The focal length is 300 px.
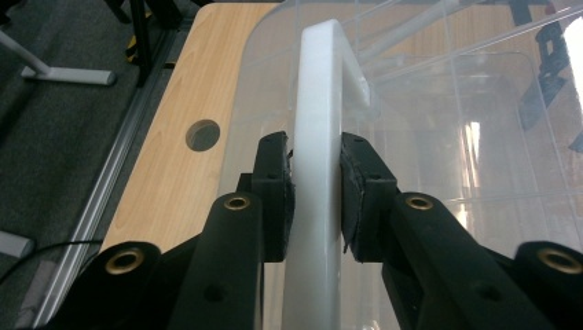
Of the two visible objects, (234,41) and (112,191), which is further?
(112,191)

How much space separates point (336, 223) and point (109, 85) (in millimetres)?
1543

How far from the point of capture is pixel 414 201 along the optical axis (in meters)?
0.08

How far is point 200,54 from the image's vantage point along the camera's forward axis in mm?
460

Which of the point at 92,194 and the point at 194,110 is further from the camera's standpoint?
the point at 92,194

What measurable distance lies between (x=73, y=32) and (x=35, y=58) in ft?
0.91

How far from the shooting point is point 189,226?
1.173 feet

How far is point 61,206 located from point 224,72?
1107mm

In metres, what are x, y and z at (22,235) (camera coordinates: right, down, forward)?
(-1.018, 0.268, 1.122)

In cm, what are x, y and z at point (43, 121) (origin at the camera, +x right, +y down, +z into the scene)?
(-110.6, -19.4, 131.9)

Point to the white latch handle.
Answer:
(316, 103)

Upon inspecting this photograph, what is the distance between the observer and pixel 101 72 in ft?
4.37

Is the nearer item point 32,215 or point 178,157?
point 178,157

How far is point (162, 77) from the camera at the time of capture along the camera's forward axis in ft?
4.29

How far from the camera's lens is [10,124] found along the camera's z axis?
1.34 metres

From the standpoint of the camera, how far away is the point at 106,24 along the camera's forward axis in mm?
1499

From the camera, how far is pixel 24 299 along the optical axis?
1.04 metres

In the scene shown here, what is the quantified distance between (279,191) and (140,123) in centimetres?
132.4
